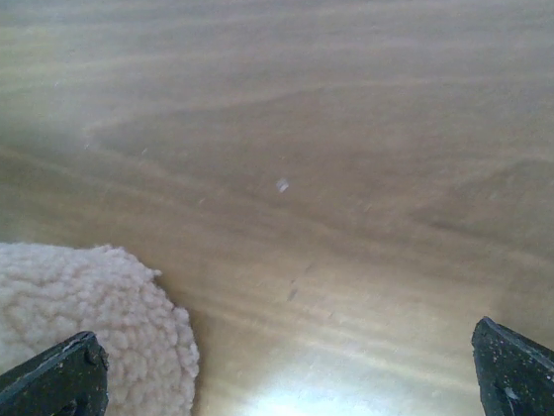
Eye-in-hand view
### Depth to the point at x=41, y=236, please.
18.4 cm

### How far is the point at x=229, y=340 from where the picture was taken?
13.6 cm

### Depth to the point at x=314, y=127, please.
12.2 cm

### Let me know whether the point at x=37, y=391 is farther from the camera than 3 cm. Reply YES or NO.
YES

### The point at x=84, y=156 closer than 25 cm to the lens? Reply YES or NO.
YES

